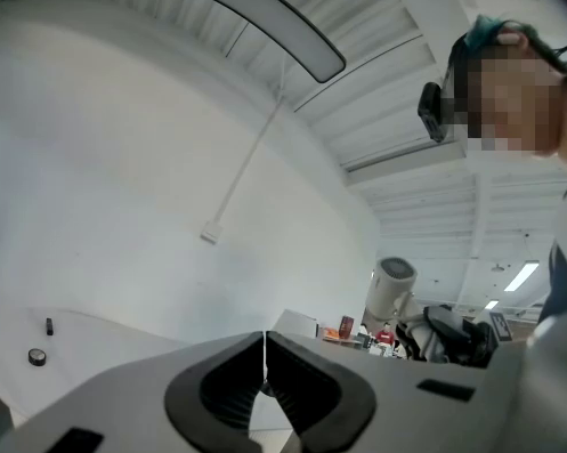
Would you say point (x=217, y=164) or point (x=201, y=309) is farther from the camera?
point (x=217, y=164)
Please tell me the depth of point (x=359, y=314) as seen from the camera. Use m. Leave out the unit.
1.75
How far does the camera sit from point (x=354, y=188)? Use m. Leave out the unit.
1.73
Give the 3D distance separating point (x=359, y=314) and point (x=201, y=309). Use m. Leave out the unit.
1.75
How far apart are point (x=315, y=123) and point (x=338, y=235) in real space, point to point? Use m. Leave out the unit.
1.02
